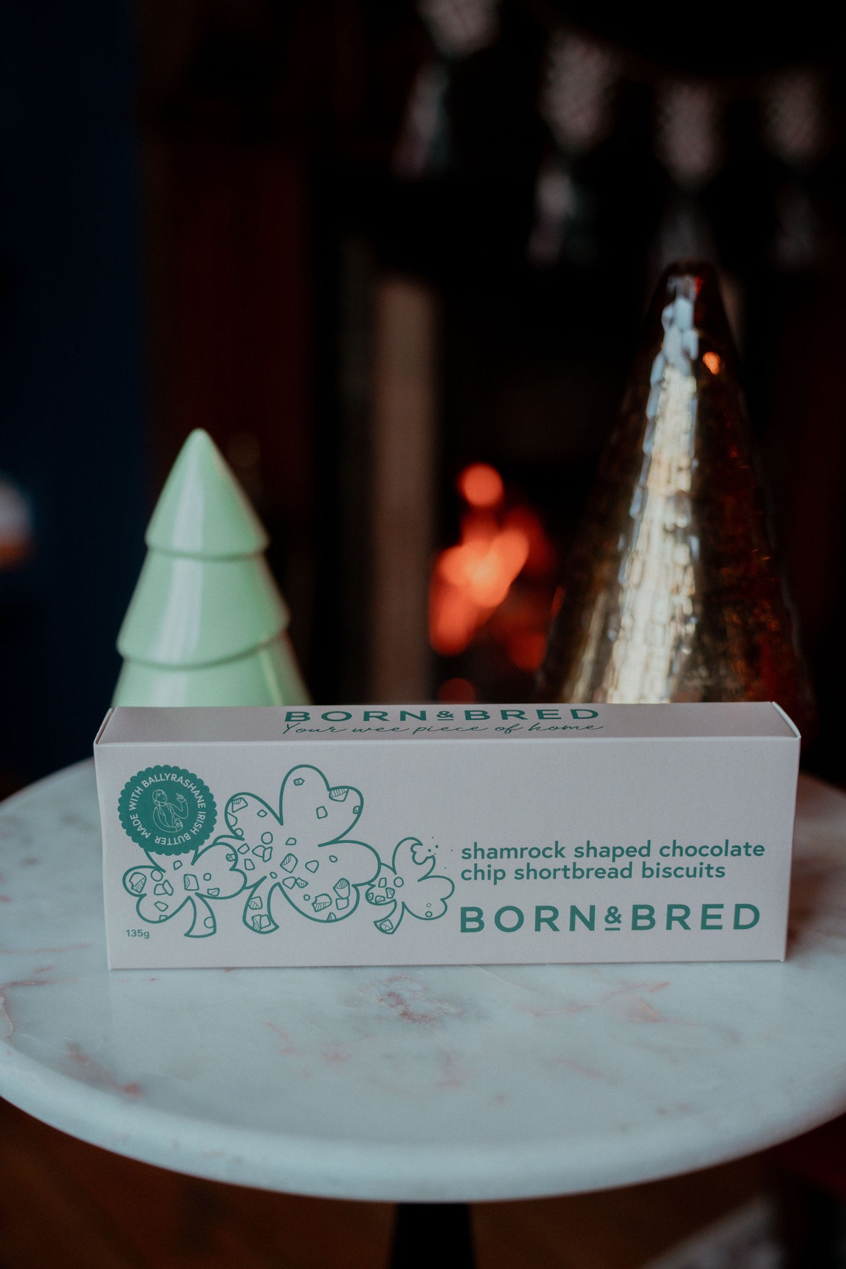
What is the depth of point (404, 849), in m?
0.447
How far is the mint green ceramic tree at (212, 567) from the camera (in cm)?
56.0
